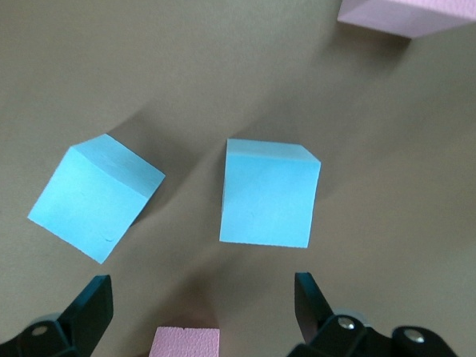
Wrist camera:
If the image were displayed upside down on a monitor, which of the small matte light blue cube at column 100, row 186 or the pink block at column 173, row 341 would a viewer see further up the screen?
Options: the pink block | the small matte light blue cube

the pink block

If someone said the small matte light blue cube at column 100, row 186 is to the right of the pink block at column 173, row 341 in this photo, would they be wrong?
Options: yes | no

yes

Of left or right, which half of the picture contains the small matte light blue cube at column 100, row 186?
Options: left | right

left

